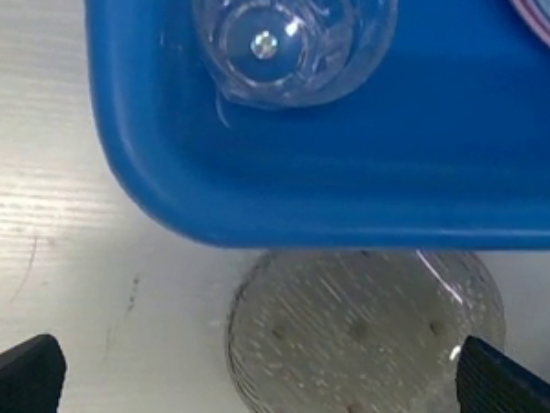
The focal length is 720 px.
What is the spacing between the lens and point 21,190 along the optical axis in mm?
359

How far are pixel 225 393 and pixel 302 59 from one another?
0.180m

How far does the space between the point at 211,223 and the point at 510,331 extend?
0.245 m

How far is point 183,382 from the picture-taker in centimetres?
37.4

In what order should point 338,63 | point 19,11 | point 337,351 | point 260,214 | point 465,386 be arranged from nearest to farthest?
point 465,386, point 260,214, point 338,63, point 19,11, point 337,351

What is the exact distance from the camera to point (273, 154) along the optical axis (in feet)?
1.247

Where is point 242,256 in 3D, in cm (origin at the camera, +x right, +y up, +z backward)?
(-1.7, -2.7, -37.9)

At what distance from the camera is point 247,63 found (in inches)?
14.70

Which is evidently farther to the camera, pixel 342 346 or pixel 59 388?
pixel 342 346

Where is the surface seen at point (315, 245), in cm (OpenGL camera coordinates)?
(1.4, -1.4, -24.4)

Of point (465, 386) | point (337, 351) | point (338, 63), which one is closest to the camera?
point (465, 386)

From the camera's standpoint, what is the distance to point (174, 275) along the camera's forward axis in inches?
14.69

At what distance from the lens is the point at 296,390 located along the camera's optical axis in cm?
38.5

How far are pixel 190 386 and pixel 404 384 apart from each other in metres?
0.120

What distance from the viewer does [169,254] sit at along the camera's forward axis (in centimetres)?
37.3

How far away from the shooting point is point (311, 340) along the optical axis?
1.268ft

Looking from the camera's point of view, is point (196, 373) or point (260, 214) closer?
point (260, 214)

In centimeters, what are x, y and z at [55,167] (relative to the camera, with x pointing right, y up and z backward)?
(-10.9, 1.9, -36.3)

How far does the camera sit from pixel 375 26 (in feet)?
1.010

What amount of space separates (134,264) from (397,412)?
167 millimetres

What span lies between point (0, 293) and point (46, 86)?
105mm

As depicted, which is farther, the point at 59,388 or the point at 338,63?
the point at 338,63

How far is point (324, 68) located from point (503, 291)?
0.555 feet
